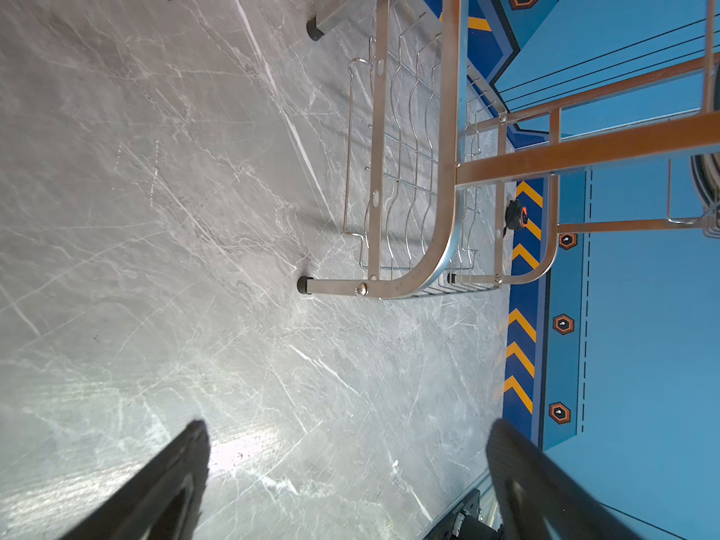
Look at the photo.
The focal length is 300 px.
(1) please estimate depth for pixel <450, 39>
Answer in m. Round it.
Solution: ~0.18 meters
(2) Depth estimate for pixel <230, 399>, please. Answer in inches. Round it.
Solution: ~9 inches
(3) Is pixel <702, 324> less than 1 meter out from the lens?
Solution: yes
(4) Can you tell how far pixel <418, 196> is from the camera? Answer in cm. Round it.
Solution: ~44 centimeters
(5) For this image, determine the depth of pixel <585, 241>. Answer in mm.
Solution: ~752 millimeters
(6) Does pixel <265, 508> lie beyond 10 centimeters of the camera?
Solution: yes
